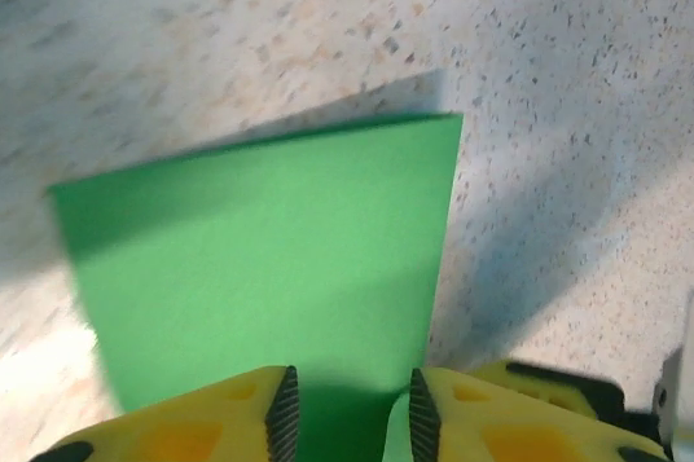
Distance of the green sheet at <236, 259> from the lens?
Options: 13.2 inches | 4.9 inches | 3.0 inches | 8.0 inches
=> 4.9 inches
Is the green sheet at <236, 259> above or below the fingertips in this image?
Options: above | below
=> above
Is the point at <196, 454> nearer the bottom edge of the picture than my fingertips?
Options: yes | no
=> yes
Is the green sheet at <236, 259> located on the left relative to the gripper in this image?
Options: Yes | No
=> Yes
